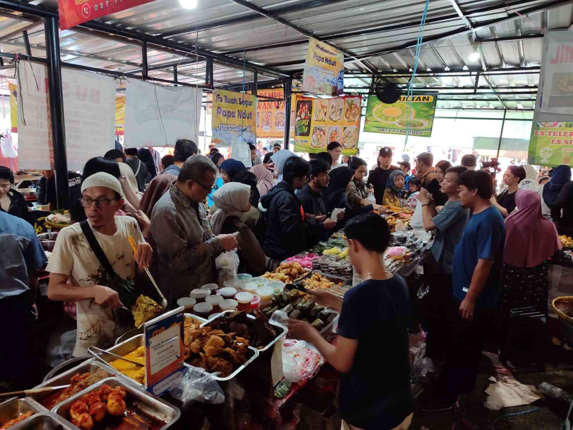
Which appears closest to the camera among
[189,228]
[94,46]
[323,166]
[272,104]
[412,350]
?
[189,228]

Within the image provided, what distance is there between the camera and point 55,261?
2.01 metres

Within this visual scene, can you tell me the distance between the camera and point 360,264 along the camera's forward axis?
178 cm

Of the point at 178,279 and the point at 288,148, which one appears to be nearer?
the point at 178,279

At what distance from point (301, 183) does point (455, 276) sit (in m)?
1.88

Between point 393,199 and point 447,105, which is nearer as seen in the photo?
point 393,199

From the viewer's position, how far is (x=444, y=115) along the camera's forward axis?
17062mm

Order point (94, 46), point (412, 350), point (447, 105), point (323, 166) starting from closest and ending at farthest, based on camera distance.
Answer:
1. point (412, 350)
2. point (323, 166)
3. point (94, 46)
4. point (447, 105)

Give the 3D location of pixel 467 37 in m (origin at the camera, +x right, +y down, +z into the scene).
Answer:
(3.63, -3.56, 6.98)

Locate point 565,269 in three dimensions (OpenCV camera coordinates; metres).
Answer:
(4.39, 0.85, 5.48)

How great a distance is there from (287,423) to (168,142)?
480 centimetres

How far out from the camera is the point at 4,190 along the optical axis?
401 centimetres

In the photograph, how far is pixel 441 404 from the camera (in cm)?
348

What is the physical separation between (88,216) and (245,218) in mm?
1724

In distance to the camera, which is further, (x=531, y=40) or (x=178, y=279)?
(x=531, y=40)

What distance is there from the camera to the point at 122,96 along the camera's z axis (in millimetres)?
11906

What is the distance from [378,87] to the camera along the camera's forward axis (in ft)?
34.2

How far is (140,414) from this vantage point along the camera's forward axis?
4.76ft

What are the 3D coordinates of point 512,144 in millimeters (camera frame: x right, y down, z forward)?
(9883, -3080, 15219)

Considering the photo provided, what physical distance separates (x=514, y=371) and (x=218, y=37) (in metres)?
6.79

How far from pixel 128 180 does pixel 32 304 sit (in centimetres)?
156

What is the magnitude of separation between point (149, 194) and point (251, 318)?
91.2 inches

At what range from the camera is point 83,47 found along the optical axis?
674cm
